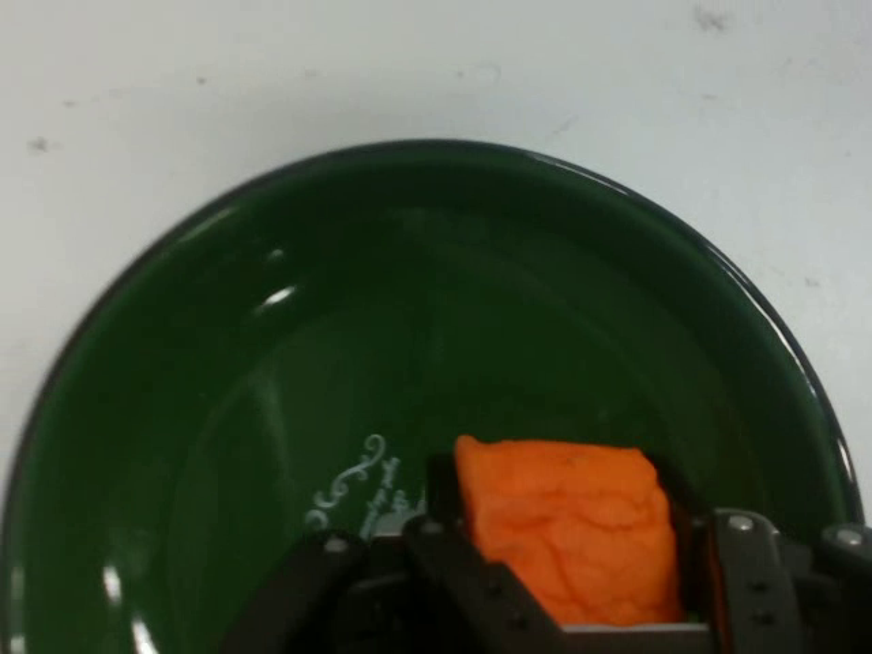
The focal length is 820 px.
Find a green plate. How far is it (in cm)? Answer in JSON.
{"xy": [376, 303], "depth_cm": 24.5}
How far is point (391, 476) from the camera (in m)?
0.235
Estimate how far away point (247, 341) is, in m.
0.243
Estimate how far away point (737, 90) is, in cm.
26.2
